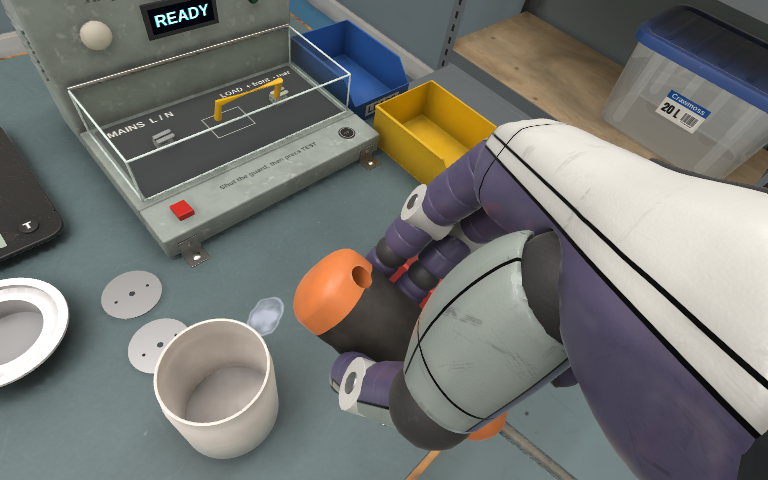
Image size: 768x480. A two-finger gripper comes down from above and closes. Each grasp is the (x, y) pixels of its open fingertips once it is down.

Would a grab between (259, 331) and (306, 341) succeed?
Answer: No

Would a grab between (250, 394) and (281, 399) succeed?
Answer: Yes

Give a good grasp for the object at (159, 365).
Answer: [[150, 419], [187, 400]]

